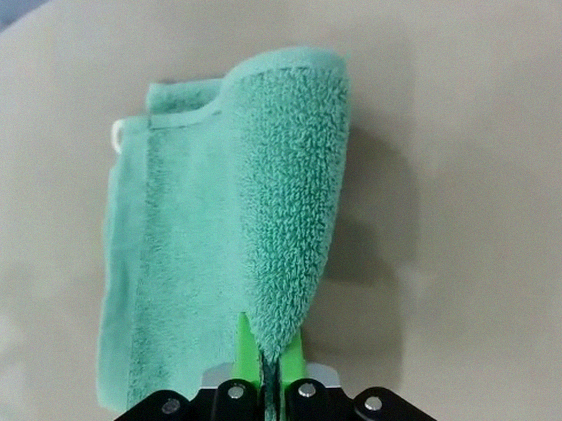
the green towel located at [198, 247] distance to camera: 0.209 metres
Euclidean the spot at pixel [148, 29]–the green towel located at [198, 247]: 0.153 metres
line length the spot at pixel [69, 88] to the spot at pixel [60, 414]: 0.298 metres
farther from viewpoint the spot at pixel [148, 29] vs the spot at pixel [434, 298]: the spot at pixel [148, 29]
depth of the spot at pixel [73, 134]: 0.287 metres
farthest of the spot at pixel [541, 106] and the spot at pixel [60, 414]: the spot at pixel [60, 414]
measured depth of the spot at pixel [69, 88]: 0.288 metres
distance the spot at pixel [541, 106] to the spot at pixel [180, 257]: 0.193 metres
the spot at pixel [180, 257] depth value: 0.212 metres
